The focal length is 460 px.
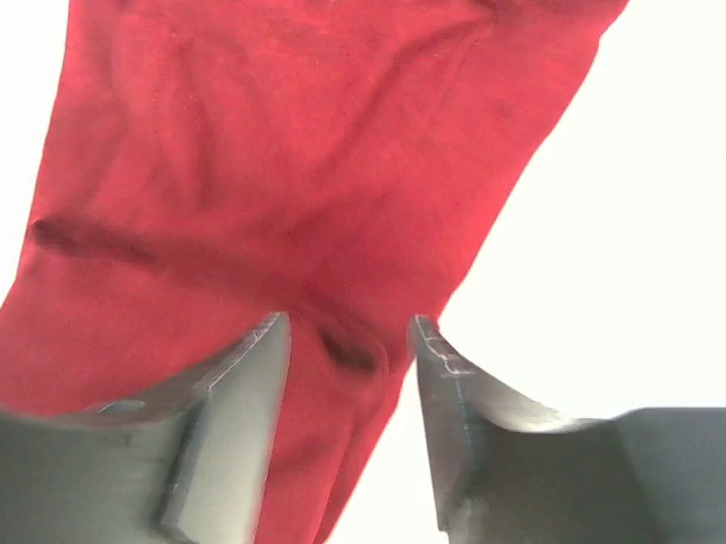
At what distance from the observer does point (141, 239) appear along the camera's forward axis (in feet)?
0.77

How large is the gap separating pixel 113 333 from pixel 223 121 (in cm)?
12.5

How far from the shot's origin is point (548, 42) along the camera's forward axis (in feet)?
0.75

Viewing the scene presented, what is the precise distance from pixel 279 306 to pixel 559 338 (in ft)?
0.51

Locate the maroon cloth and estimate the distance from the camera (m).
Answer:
(226, 163), 0.231 m

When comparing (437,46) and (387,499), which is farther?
(387,499)

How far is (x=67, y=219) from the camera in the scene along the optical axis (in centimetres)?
23.4

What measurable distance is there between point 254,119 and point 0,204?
0.493 ft

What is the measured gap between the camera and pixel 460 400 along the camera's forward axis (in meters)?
0.08

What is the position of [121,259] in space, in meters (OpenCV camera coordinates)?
(-0.126, -0.007, 0.238)

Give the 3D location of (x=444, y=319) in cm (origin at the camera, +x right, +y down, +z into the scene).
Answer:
(4.5, 2.6, 25.3)

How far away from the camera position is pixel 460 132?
234 millimetres

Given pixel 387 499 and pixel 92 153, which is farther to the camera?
pixel 387 499

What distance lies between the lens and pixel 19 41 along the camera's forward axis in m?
0.24

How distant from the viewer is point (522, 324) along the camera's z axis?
25.2 centimetres

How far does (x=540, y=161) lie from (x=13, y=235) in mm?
290

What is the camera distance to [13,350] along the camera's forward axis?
9.46 inches
